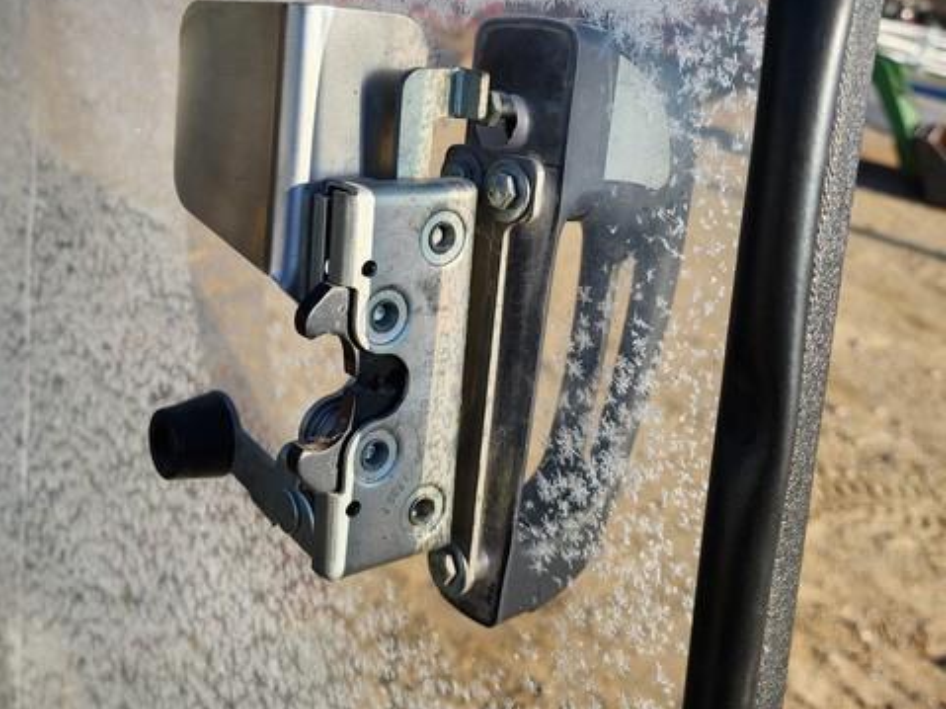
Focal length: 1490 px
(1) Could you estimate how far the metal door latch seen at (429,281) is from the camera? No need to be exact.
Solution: I'd say 17 in.
